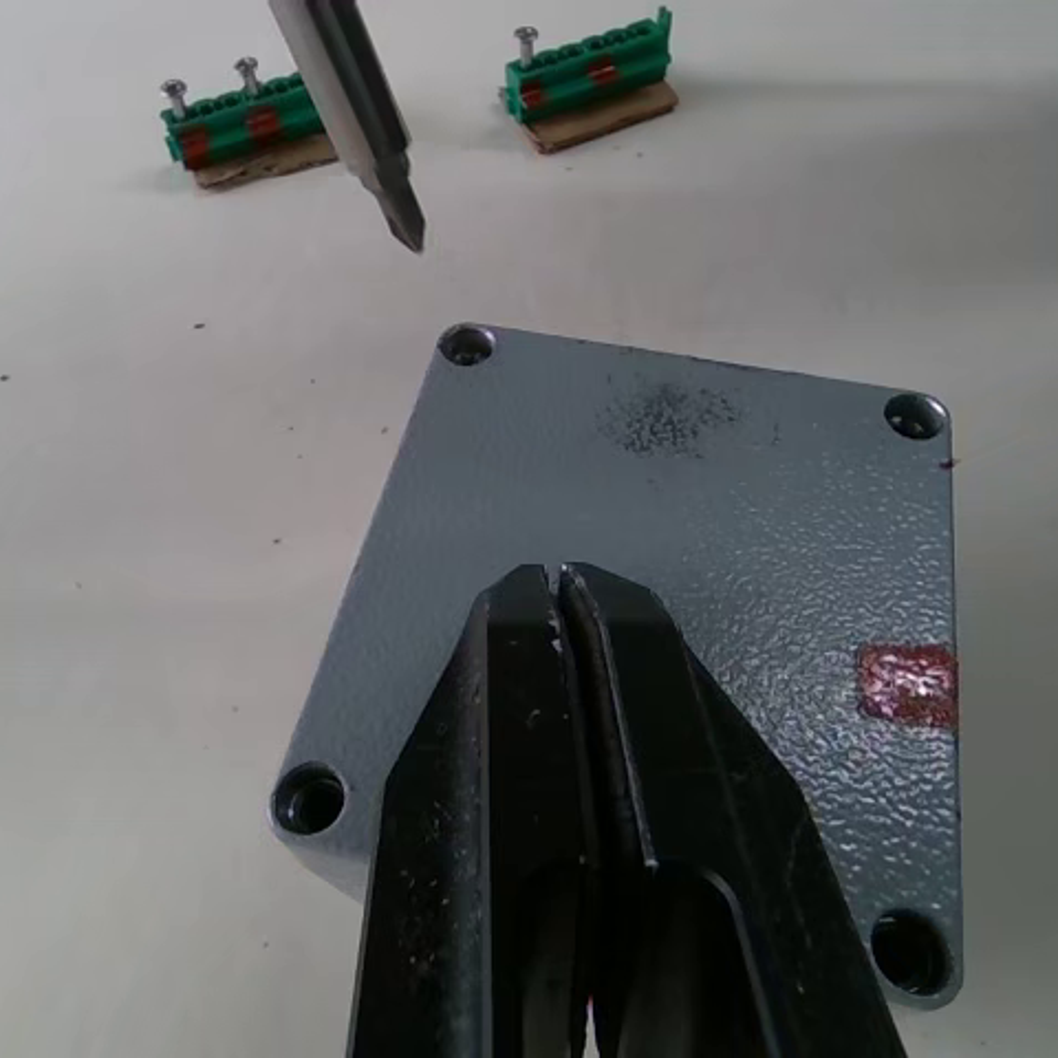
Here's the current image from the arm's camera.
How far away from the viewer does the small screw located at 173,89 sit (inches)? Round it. Approx. 9 inches.
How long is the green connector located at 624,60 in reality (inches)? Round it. Approx. 2 inches.
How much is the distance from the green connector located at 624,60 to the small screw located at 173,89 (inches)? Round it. Approx. 5 inches.
